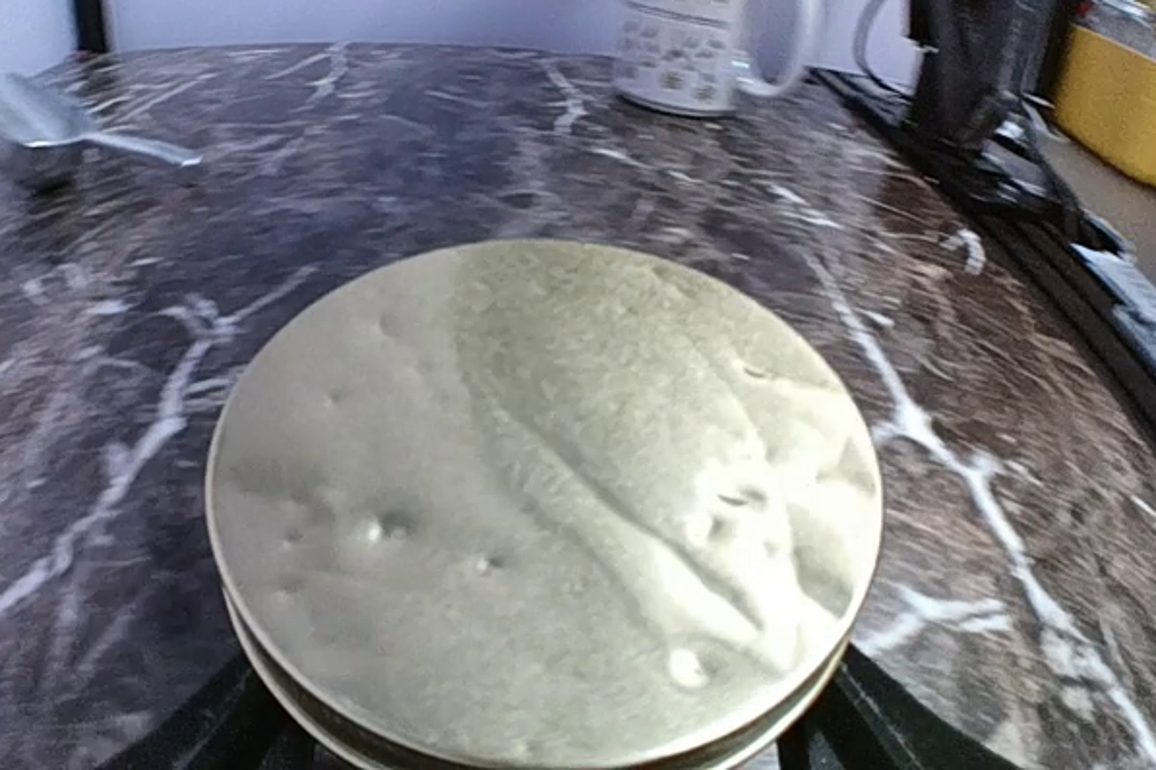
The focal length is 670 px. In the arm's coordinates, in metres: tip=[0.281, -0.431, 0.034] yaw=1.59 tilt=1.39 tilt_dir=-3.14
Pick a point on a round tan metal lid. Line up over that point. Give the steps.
Round tan metal lid: pixel (543, 500)
Going straight down, the gripper lands at: (546, 660)
Offset right in the picture ~ -0.004 m
Offset up in the picture ~ 0.000 m
Picture right, in the arm's axes = (cos(yaw), sin(yaw)) = (cos(1.59), sin(1.59)) = (-0.019, 1.000)
Picture up, in the arm's axes = (-sin(yaw), cos(yaw)) = (-1.000, -0.019)
Move = offset right * picture right + offset up * picture up = -0.004 * (-0.019, 1.000) + 0.000 * (-1.000, -0.019) = (0.000, -0.004) m
Target = tip + move = (0.281, -0.431) + (0.000, -0.004) = (0.281, -0.435) m
Distance to move = sqrt(0.000**2 + (-0.004)**2) = 0.004 m
Already lined up (within 0.02 m)? 0.004 < 0.02, so yes
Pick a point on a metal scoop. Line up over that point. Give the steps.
Metal scoop: pixel (31, 130)
Going straight down, the gripper lands at: (546, 660)
Offset right in the picture ~ -0.258 m
Offset up in the picture ~ 0.223 m
Picture right, in the arm's axes = (cos(yaw), sin(yaw)) = (cos(1.59), sin(1.59)) = (-0.019, 1.000)
Picture up, in the arm's axes = (-sin(yaw), cos(yaw)) = (-1.000, -0.019)
Move = offset right * picture right + offset up * picture up = -0.258 * (-0.019, 1.000) + 0.223 * (-1.000, -0.019) = (-0.218, -0.262) m
Target = tip + move = (0.281, -0.431) + (-0.218, -0.262) = (0.063, -0.693) m
Distance to move = sqrt((-0.218)**2 + (-0.262)**2) = 0.341 m
Already lined up (within 0.02 m)? 0.341 >= 0.02, so no
